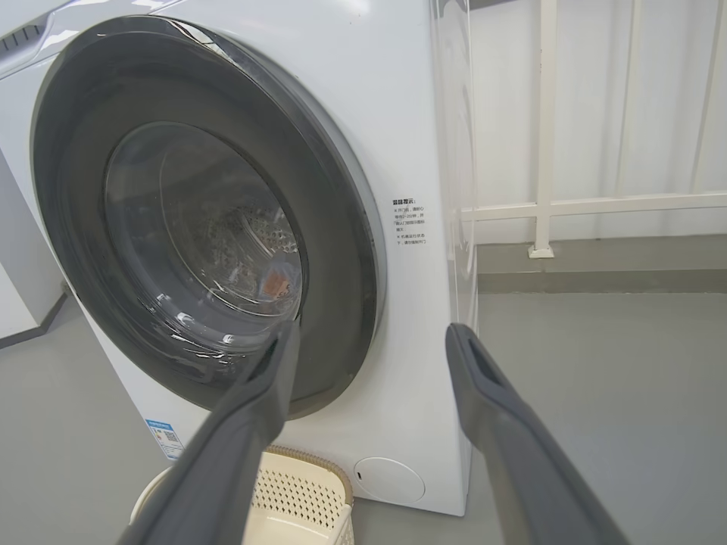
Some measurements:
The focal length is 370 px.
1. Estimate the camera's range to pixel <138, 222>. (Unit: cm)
About 50.6 cm
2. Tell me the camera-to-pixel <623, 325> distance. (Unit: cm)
About 92.6 cm
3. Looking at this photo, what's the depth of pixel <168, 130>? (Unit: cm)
About 42.8 cm
